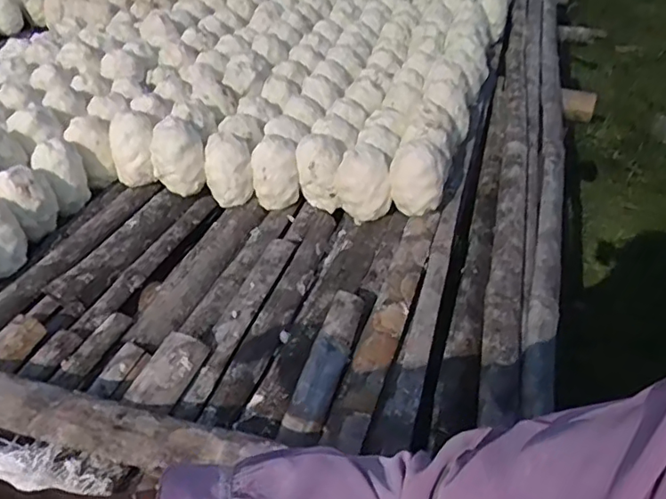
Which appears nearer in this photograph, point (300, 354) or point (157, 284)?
point (300, 354)

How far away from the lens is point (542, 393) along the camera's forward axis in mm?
625

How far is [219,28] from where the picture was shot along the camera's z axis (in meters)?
1.187

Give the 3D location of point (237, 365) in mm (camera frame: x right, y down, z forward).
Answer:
(-109, 133, 644)

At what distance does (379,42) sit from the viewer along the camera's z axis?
1.181m

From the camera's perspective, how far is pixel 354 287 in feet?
2.487

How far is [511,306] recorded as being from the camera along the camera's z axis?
27.18 inches

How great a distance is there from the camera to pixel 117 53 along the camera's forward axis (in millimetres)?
1024

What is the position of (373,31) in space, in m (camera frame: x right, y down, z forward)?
(0.087, -0.469, 1.214)

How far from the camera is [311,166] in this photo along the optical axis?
85.5 centimetres

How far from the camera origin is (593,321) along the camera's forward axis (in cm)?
160.5

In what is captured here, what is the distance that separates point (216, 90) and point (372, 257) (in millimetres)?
408

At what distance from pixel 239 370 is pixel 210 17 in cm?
87.4

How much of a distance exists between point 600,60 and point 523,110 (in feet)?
5.208

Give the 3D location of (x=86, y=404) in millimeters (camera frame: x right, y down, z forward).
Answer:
(-247, 156, 564)

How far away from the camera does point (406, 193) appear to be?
2.674 ft

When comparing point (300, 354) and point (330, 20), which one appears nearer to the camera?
point (300, 354)

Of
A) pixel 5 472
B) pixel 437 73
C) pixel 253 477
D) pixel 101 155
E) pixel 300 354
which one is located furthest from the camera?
pixel 437 73

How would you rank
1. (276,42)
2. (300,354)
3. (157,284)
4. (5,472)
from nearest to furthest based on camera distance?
(5,472)
(300,354)
(157,284)
(276,42)

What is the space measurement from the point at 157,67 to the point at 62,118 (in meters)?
0.229

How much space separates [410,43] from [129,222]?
684mm

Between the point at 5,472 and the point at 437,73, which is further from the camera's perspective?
the point at 437,73

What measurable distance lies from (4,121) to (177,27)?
1.383ft
